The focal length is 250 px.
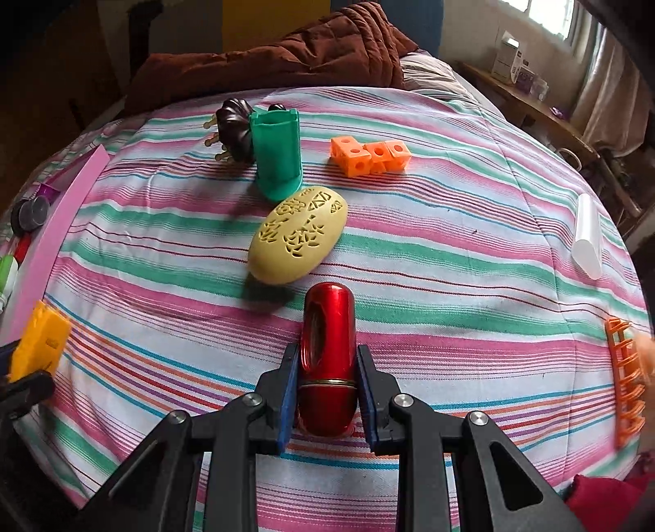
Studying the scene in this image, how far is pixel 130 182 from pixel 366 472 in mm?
304

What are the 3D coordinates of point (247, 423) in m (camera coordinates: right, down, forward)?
(-0.024, 0.042, 0.066)

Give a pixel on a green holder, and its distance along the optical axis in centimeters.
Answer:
(276, 156), 15.9 centimeters

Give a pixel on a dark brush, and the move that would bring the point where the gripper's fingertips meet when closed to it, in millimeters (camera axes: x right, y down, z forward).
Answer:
(233, 131), offset (-71, -154, 27)

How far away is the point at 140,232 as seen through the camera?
0.158 metres

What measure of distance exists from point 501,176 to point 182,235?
1.033ft

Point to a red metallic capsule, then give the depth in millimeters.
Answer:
(328, 356), 102 millimeters

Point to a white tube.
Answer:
(588, 235)

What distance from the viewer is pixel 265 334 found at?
0.415 feet

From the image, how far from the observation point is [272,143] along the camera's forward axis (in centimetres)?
14.9

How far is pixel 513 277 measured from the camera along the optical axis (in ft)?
0.487

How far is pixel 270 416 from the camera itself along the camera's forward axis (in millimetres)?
72

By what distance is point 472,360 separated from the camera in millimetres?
120

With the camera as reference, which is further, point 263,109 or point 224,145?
point 263,109

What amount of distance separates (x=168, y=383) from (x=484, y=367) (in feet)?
0.573

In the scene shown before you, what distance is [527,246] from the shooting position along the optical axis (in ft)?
0.541

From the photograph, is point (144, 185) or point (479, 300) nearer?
point (479, 300)

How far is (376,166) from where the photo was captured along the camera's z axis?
0.605 ft

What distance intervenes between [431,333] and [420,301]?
0.79 inches

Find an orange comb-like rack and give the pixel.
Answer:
(626, 385)

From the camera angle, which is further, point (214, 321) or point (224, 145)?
point (224, 145)

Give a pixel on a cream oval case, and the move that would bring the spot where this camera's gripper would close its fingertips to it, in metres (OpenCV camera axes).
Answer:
[299, 242], offset (-0.015, -0.059, -0.001)

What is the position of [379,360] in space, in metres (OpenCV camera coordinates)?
(0.027, 0.038, 0.121)
